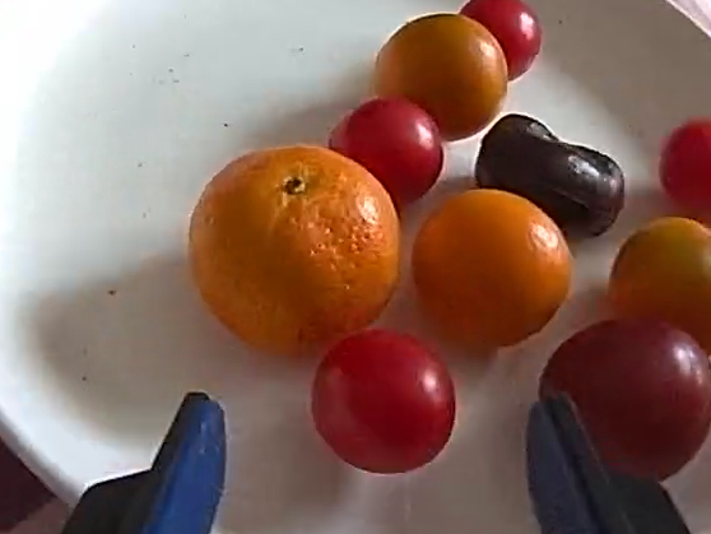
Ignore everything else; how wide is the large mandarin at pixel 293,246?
4.6 cm
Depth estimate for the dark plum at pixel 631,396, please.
15.3 cm
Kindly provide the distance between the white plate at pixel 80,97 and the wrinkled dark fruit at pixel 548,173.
13.4 cm
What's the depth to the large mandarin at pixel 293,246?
15.8 cm
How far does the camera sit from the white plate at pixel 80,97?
21.7 cm
